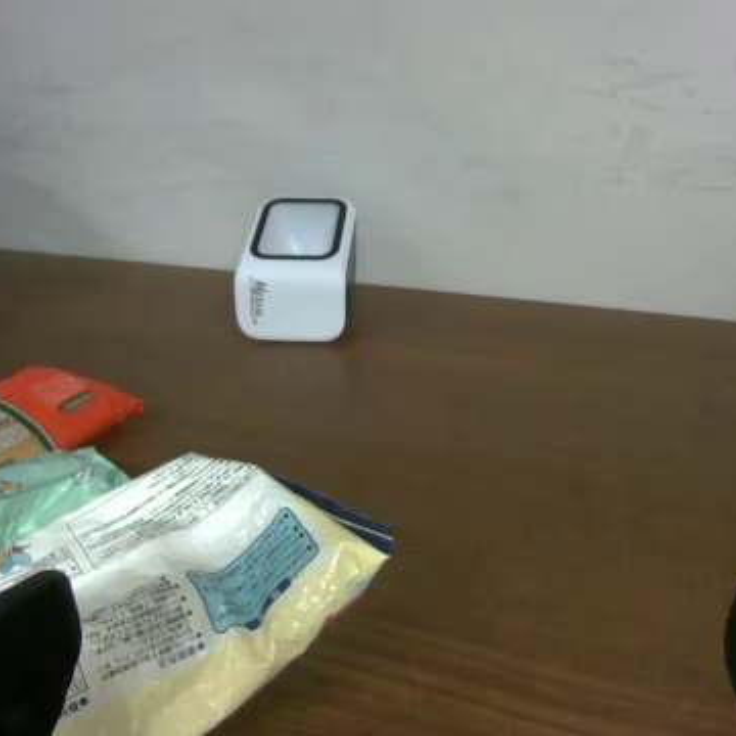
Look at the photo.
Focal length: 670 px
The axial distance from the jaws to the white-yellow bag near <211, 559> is 0.160 m.
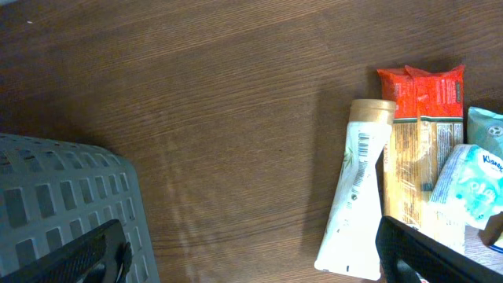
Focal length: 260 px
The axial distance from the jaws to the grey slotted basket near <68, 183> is 0.111 m.
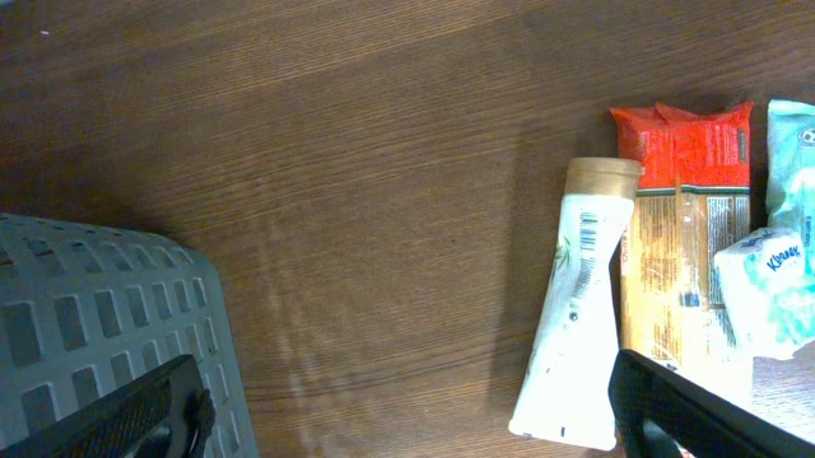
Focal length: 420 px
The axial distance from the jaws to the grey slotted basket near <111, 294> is 0.111 m.
